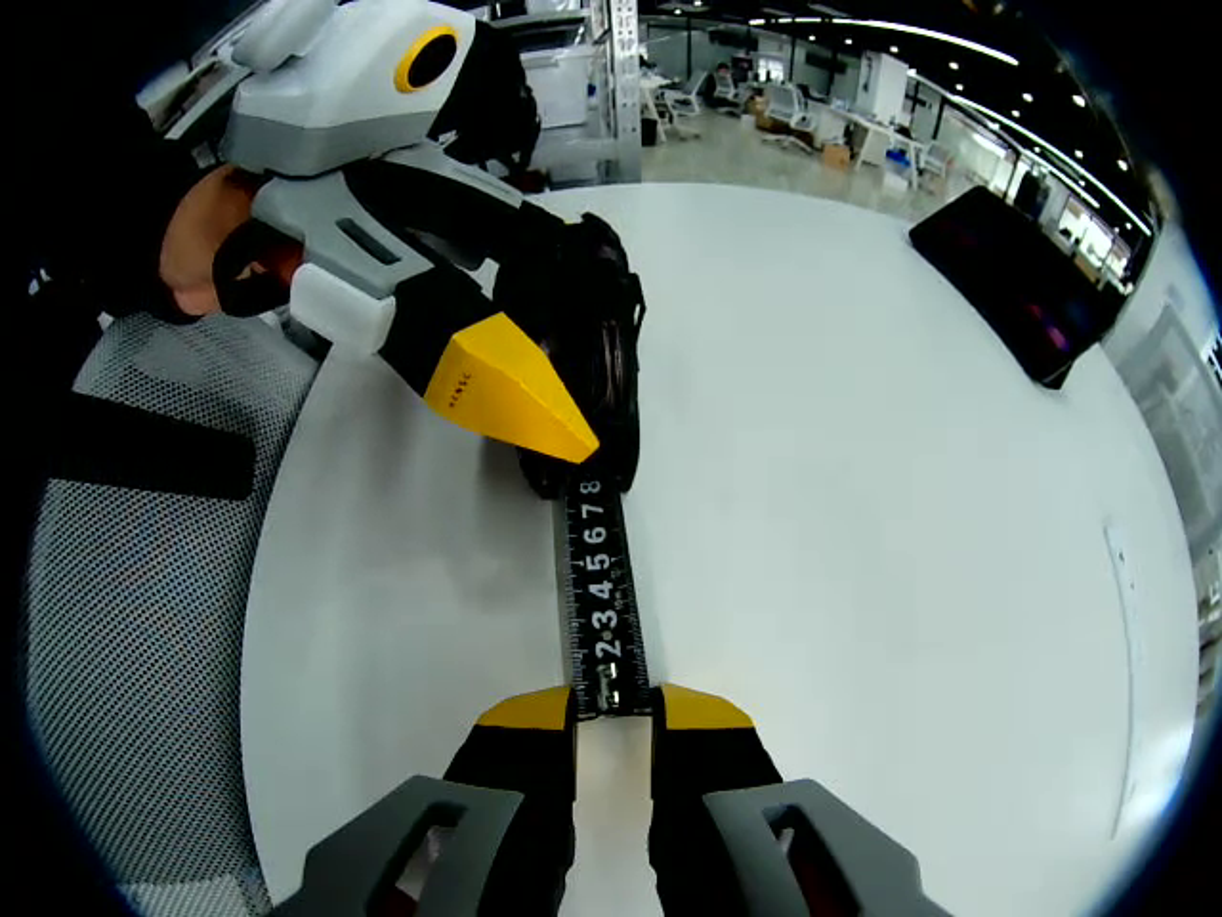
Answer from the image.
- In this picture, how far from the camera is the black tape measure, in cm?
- approximately 11.3cm
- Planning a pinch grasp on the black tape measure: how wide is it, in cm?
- approximately 2.2cm
